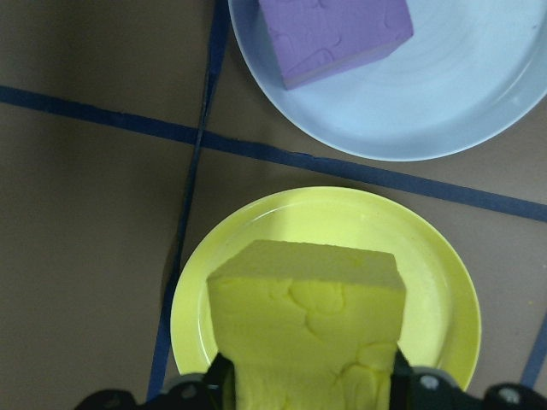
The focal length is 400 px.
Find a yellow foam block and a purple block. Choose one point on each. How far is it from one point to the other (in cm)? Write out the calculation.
Yellow foam block: pixel (306, 315), depth: about 11.8 cm
Purple block: pixel (321, 38), depth: about 18.0 cm
Offset across the image: about 11.0 cm
Depth offset = 18.0 - 11.8 = 6.2 cm
Total distance = sqrt(offset across the image^2 + depth offset^2) = sqrt(11.0^2 + 6.2^2) = 12.6 cm
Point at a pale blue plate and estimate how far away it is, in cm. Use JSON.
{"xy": [467, 76], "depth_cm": 23.0}
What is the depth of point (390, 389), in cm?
12.7
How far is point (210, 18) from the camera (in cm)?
23.4
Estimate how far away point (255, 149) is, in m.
0.248
